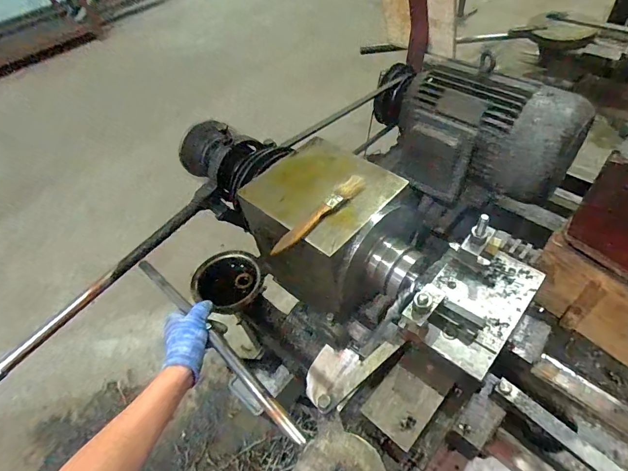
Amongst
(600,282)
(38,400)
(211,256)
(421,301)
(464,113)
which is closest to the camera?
(421,301)

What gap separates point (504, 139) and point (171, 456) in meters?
1.358

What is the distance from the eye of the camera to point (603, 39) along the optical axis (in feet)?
3.372

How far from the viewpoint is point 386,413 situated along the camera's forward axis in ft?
1.414

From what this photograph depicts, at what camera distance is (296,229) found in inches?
17.44

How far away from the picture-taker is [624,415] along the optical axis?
41.9 centimetres

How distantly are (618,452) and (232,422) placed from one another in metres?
1.134

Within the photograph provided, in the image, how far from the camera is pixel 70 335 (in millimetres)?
1385

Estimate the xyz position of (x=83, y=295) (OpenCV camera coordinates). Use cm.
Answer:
(-32.5, 8.6, 55.8)

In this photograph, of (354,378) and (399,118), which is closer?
(354,378)

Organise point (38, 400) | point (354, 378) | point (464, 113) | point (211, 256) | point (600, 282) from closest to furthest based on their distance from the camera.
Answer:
1. point (354, 378)
2. point (600, 282)
3. point (464, 113)
4. point (211, 256)
5. point (38, 400)

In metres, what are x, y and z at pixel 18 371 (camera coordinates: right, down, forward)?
(-0.952, 0.442, 1.296)

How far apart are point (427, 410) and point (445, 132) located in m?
0.431

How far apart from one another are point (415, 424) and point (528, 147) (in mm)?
455

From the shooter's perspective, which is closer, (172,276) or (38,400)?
(172,276)

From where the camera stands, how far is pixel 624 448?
41.5 centimetres

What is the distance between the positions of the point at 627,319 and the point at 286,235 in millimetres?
523

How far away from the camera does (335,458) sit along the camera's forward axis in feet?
1.320

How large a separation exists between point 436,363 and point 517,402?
3.91 inches

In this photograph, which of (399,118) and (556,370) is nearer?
(556,370)

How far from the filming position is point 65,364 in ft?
4.676

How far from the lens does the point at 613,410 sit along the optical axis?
1.392ft

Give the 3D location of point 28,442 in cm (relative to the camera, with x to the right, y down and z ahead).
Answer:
(-100.1, 73.1, 140.4)
